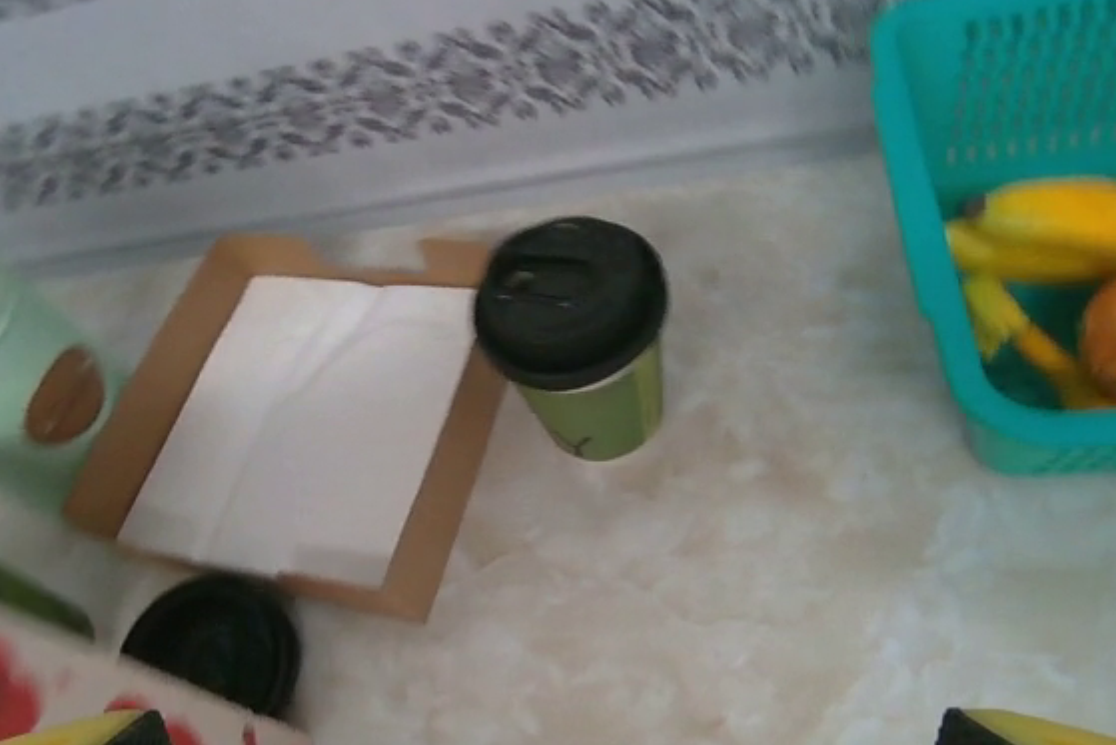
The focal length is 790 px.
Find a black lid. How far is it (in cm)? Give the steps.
Location: (571, 300)
Opposite edges: (476, 326), (664, 279)
Size in the image = sqrt((664 - 476)**2 + (326 - 279)**2) = 194 px
Actual size ~ 8.3 cm
Depth = focal length * actual size / size in the image = 790 * 8.3 / 194 = 33.8 cm
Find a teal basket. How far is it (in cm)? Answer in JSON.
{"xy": [1055, 74], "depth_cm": 41.3}
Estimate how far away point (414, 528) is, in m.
0.380
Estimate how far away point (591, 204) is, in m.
0.526
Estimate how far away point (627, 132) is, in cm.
53.4
